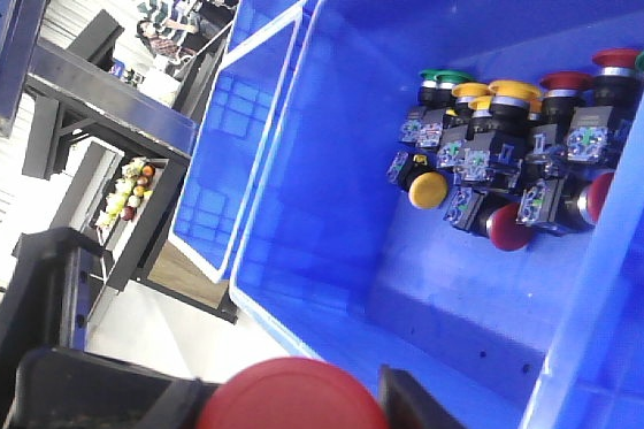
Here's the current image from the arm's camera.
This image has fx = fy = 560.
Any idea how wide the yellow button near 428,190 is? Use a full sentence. To fit around the yellow button near 428,190, the fingers should spread 3.6 centimetres.
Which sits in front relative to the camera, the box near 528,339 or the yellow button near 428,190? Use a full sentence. Of the box near 528,339 and the yellow button near 428,190, the one in front from the camera's view is the box.
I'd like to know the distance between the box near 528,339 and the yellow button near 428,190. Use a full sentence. The actual distance between the box near 528,339 and the yellow button near 428,190 is close to 17.9 centimetres.
